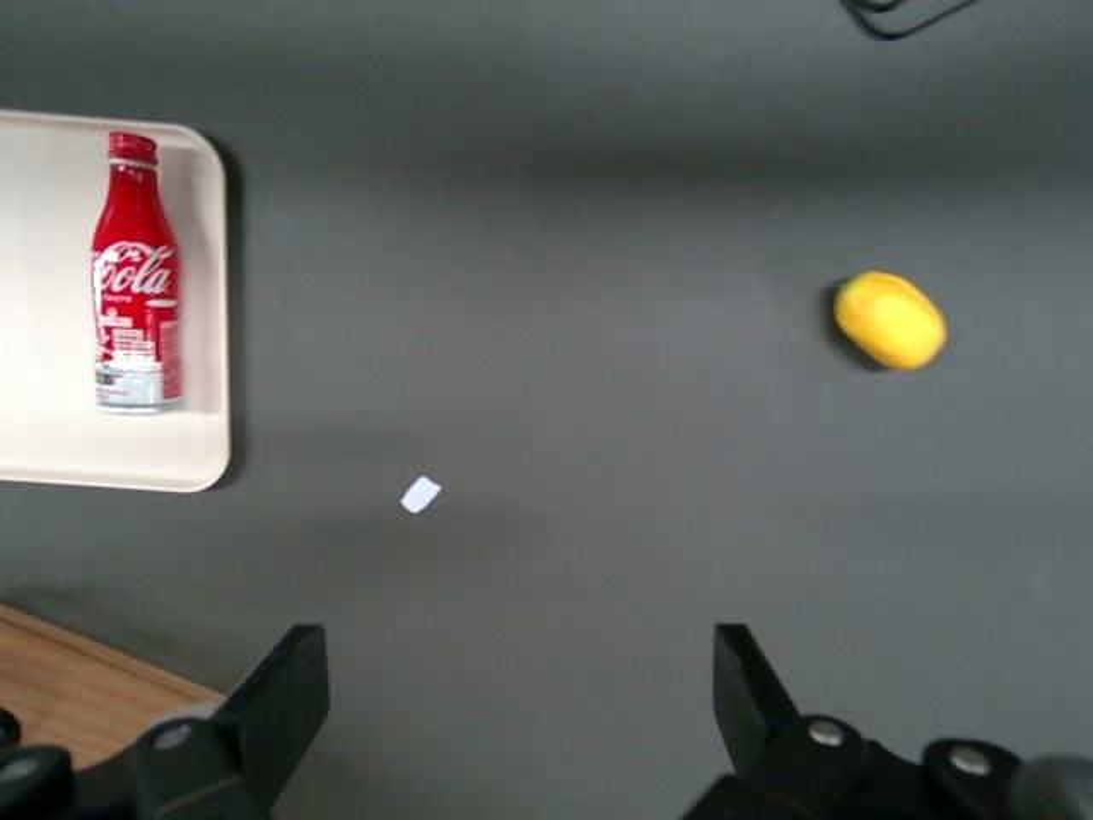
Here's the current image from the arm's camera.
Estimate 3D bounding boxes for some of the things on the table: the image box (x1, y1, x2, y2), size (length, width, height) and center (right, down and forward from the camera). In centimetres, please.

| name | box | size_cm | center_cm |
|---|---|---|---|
| yellow lemon | [833, 272, 946, 369] | [7.7, 5.4, 5.0] | [24.1, -6.5, 47.4] |

